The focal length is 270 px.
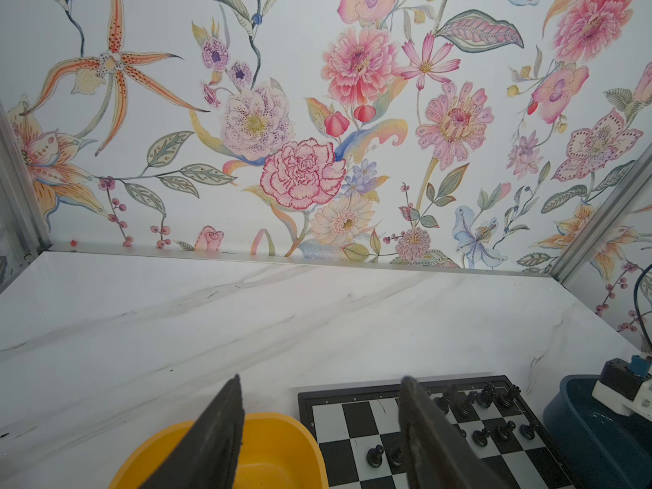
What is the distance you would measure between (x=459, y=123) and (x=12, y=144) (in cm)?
72.8

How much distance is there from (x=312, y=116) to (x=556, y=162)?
0.553 metres

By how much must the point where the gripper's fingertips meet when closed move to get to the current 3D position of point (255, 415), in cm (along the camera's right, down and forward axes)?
(-6.3, 9.9, 16.1)

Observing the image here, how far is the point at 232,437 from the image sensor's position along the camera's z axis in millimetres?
83

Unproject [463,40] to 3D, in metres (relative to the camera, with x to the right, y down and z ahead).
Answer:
(0.226, -0.313, 0.447)

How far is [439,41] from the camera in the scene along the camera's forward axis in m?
0.440

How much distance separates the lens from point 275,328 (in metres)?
0.420

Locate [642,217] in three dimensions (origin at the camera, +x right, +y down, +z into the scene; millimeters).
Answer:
(726, -58, 640)

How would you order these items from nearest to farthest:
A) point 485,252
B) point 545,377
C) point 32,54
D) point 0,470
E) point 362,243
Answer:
point 0,470, point 32,54, point 545,377, point 362,243, point 485,252

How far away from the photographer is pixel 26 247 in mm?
447

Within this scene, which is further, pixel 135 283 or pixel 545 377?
pixel 545 377

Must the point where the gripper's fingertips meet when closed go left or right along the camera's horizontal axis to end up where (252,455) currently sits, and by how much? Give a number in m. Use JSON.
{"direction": "left", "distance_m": 0.072}

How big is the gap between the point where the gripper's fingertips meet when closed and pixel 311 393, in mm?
265

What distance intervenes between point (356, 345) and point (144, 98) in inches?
18.57

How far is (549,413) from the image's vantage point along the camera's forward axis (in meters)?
0.378

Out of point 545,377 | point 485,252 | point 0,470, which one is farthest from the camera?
point 485,252

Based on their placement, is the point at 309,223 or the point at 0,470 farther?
the point at 309,223

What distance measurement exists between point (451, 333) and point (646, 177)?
58.7 centimetres

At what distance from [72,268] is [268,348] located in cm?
33.3

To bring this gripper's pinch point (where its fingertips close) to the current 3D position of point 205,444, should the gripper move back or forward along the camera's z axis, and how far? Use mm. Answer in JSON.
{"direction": "back", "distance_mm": 29}

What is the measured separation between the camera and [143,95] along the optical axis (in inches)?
15.57

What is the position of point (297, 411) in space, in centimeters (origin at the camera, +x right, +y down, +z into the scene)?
(-3.5, 18.7, 33.3)

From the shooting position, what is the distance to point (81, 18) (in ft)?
1.109

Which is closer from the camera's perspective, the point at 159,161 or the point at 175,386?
the point at 175,386

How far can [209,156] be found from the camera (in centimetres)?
46.2

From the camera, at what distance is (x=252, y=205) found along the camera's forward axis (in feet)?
1.716

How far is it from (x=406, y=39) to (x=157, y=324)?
0.547m
